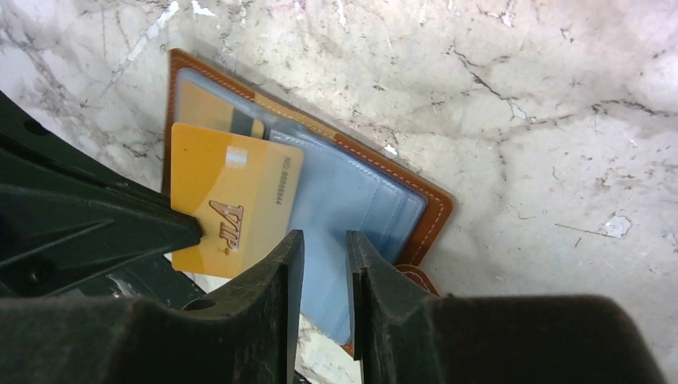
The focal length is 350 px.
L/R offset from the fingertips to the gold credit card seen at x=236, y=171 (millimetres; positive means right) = -39
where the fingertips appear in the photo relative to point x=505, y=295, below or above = above
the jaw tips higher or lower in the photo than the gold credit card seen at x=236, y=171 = lower
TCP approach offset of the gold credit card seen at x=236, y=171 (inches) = 1.0
